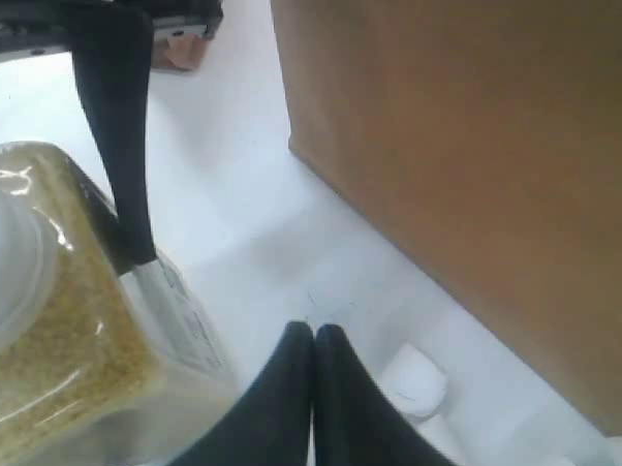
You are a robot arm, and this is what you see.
The bag at 471,155 within 0.046 m of the fingers' ends? (Y/N) -> N
